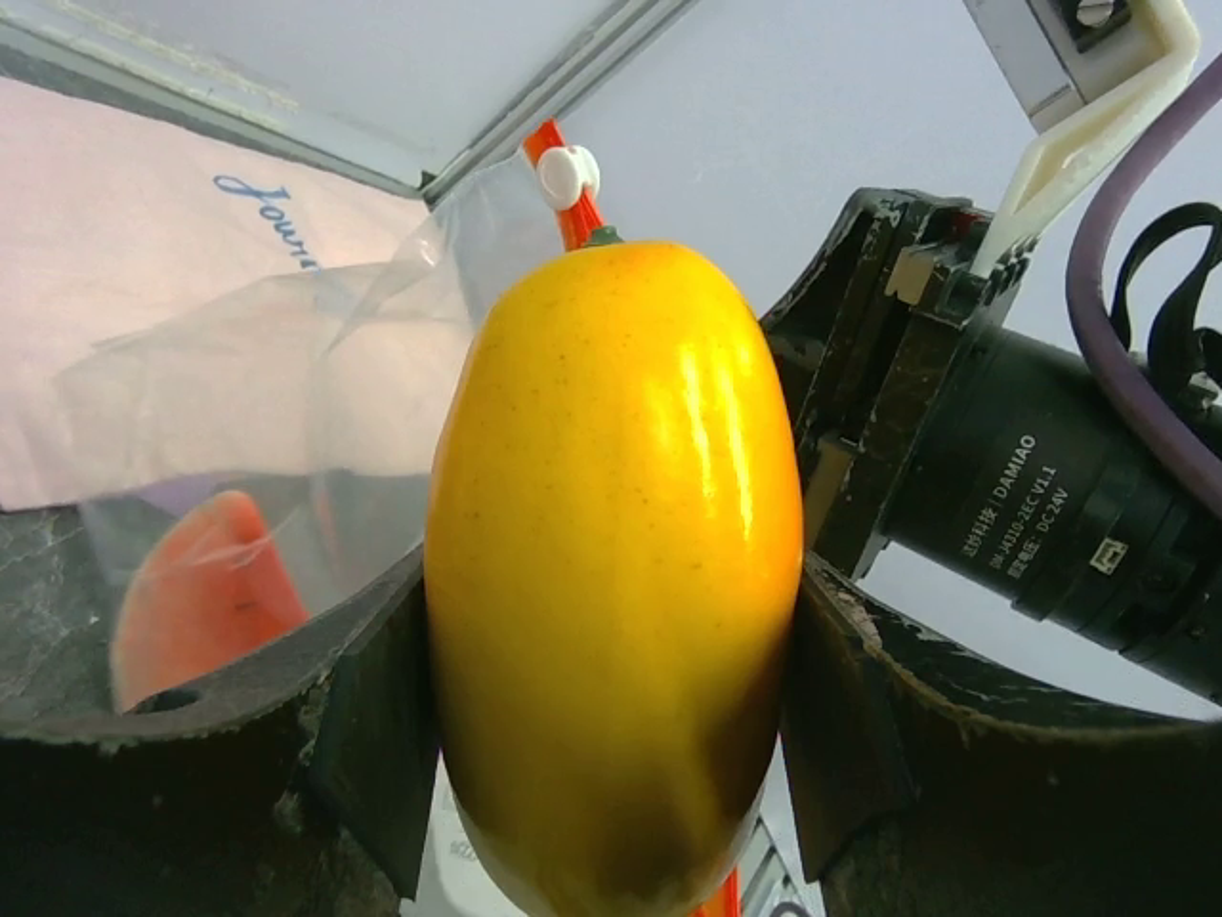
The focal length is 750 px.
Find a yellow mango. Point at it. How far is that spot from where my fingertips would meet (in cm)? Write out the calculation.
Where the fingertips would meet: at (610, 553), depth ≈ 14.9 cm
Yellow mango: at (613, 533), depth ≈ 9.1 cm
Forward = object depth - fingertip depth = 9.1 - 14.9 = -5.8 cm
Right of the fingertips ≈ 0.1 cm
Down from the fingertips ≈ -1.0 cm
Distance = sqrt(forward^2 + right^2 + down^2) = sqrt((-5.8)^2 + 0.1^2 + (-1.0)^2) = 5.9 cm
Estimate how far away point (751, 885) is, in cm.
66.0
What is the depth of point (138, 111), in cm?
51.3
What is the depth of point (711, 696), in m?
0.095
